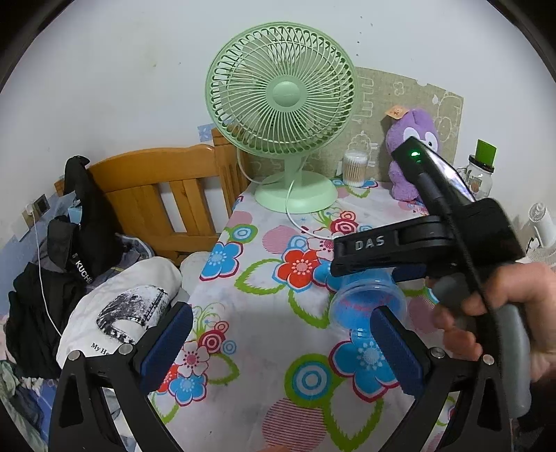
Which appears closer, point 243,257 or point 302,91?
point 302,91

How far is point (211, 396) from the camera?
6.33 inches

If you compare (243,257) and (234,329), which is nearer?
(234,329)

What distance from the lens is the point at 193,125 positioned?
0.455m

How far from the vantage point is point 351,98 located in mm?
248

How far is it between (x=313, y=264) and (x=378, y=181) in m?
0.342

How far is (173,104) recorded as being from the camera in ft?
1.361

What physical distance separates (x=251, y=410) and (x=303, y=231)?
0.887ft

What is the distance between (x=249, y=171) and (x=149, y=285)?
365mm

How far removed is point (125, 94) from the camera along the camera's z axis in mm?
378

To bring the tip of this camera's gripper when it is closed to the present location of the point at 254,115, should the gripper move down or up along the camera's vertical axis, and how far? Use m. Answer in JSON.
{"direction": "up", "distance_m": 0.205}

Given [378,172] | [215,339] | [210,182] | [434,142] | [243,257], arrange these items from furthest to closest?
[210,182], [378,172], [434,142], [243,257], [215,339]

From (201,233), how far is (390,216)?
0.536m

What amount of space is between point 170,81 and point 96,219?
1.550 feet

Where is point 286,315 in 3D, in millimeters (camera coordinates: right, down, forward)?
(8, 82, 234)

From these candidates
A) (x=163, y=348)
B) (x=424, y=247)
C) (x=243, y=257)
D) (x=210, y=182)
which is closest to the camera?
(x=163, y=348)

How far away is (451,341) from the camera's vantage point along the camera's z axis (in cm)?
9.8

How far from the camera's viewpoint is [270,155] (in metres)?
0.310

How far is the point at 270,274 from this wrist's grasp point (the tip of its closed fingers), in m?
0.152

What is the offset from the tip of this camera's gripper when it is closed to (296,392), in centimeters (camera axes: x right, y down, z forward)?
(1.6, 10.6, 3.5)

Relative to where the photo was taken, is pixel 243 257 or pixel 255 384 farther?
pixel 243 257

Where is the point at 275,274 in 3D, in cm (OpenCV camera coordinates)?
(-0.5, 4.2, 28.3)

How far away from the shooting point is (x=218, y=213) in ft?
2.021

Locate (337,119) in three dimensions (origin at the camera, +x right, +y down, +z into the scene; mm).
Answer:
(87, -185, 275)

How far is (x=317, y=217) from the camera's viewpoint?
1.249ft

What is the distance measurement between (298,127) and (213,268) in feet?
0.764

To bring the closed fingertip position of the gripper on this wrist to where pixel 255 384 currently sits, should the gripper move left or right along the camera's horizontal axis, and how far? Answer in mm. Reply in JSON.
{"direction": "left", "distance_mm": 23}
